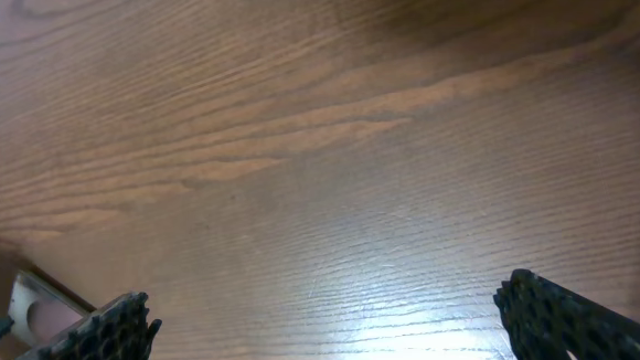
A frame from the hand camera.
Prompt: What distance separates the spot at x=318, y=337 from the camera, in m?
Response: 0.296

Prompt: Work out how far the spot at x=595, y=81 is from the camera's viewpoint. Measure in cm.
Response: 23.8

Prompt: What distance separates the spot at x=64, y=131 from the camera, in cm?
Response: 36.7

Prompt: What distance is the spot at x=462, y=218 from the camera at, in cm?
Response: 26.3

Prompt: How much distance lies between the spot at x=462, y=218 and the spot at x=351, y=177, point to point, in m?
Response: 0.088

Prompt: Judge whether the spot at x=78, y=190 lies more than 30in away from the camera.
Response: No.

